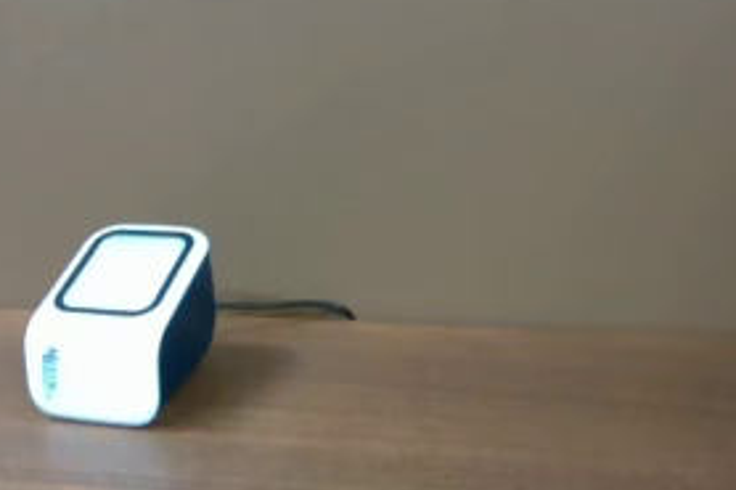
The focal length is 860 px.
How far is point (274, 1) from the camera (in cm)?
55.3
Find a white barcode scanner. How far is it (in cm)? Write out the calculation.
Position in the image: (123, 321)
Opposite edges: (27, 325), (213, 325)
Span in the image = 213 - 27 = 186 px
Real span ≈ 11.2 cm
Depth = focal length · real span / span in the image = 860 · 11.2 / 186 = 51.8 cm
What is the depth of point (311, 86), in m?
0.574
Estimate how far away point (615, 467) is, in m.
0.454
